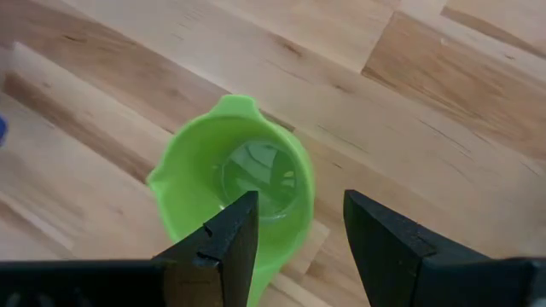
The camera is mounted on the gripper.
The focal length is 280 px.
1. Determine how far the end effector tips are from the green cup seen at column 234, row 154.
approximately 77 mm
